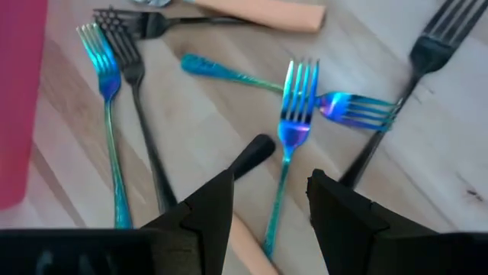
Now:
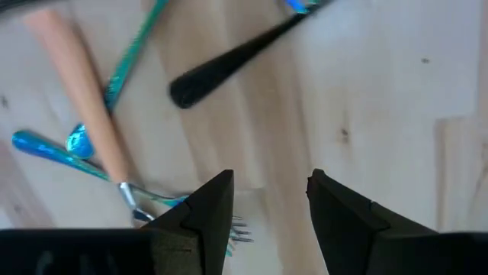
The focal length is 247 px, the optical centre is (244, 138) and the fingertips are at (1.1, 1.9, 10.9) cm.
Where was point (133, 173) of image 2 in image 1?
out of view
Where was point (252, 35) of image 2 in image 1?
[352, 160]
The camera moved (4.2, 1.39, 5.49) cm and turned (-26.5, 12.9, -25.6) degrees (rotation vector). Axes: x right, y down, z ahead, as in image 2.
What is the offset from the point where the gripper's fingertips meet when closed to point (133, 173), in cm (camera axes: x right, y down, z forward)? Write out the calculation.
Match in image 1: out of view, so can't triangulate
Depth: about 18.0 cm
Right of the camera = (x - centre x) * depth / focal length = (133 - 244) * 18.0 / 247 = -8.1 cm
Down from the camera = (y - centre y) * depth / focal length = (173 - 138) * 18.0 / 247 = 2.6 cm
Offset = (right, down, depth) - fingertips = (-8.1, 2.6, 18.0) - (1.1, 1.9, 10.9) = (-9.2, 0.7, 7.1) cm
Would closing now pinch that exact spot? no
